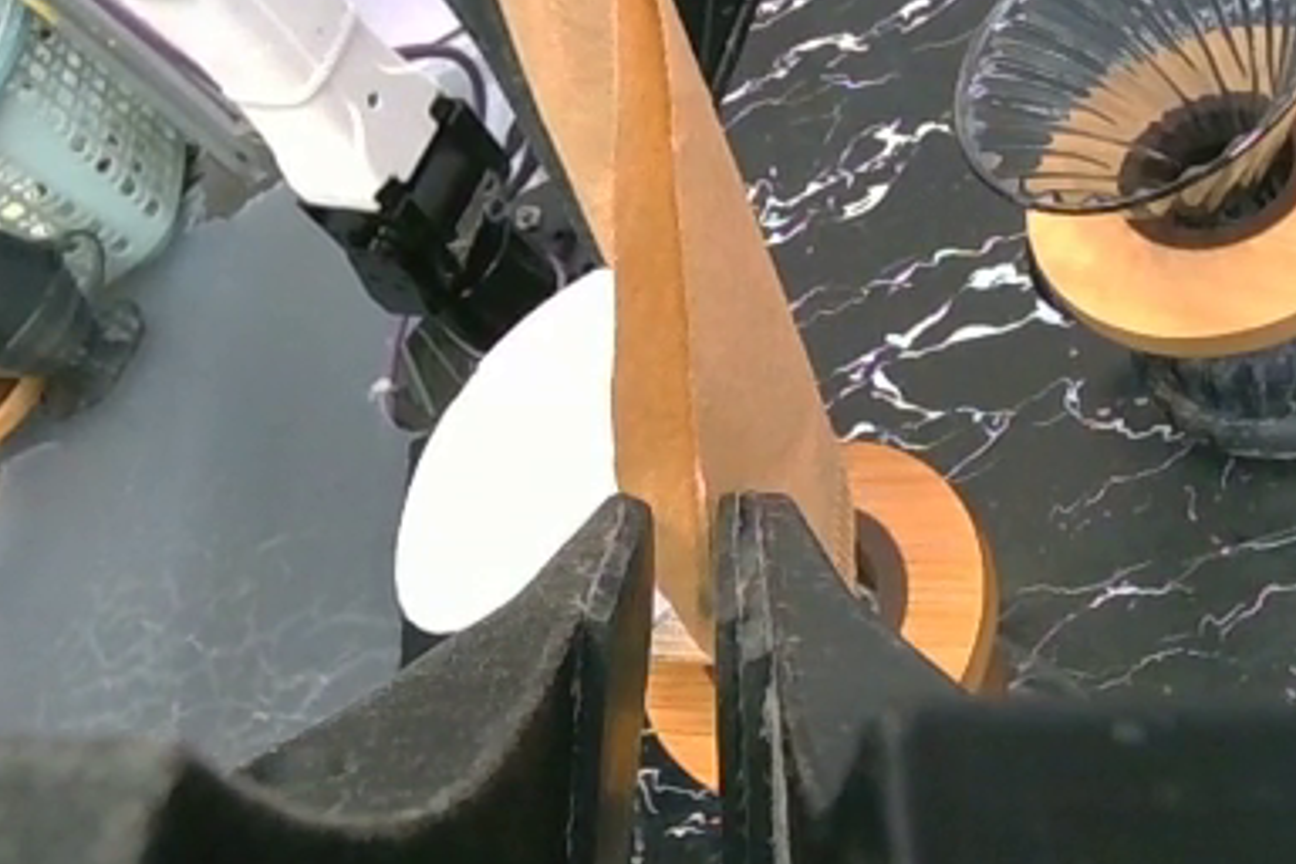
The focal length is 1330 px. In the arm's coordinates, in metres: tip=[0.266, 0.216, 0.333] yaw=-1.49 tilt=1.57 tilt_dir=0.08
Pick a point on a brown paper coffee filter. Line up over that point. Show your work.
Brown paper coffee filter: pixel (720, 410)
Going straight down, the gripper lands at: (683, 512)
Error right in the picture ≈ 0.009 m
Error up in the picture ≈ 0.007 m
Picture right, in the arm's axes = (cos(yaw), sin(yaw)) = (cos(-1.49), sin(-1.49)) = (0.081, -0.997)
Picture up, in the arm's axes = (-sin(yaw), cos(yaw)) = (0.997, 0.081)
Move = error right · picture right + error up · picture up = 0.009 · (0.081, -0.997) + 0.007 · (0.997, 0.081) = (0.008, -0.008) m
Target = tip + move = (0.266, 0.216) + (0.008, -0.008) = (0.274, 0.208) m
Length of the move = √(0.008² + (-0.008)²) = 0.011 m
Lined up before the move (within 0.02 m)? 0.011 < 0.02, so yes
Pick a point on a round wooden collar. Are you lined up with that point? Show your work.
Round wooden collar: pixel (1250, 291)
Going straight down, the gripper lands at: (683, 512)
Error right in the picture ≈ 0.065 m
Error up in the picture ≈ 0.167 m
Picture right, in the arm's axes = (cos(yaw), sin(yaw)) = (cos(-1.49), sin(-1.49)) = (0.081, -0.997)
Picture up, in the arm's axes = (-sin(yaw), cos(yaw)) = (0.997, 0.081)
Move = error right · picture right + error up · picture up = 0.065 · (0.081, -0.997) + 0.167 · (0.997, 0.081) = (0.172, -0.051) m
Target = tip + move = (0.266, 0.216) + (0.172, -0.051) = (0.438, 0.165) m
Length of the move = √(0.172² + (-0.051)²) = 0.179 m
Lined up (within 0.02 m)? 0.179 ≥ 0.02, so no
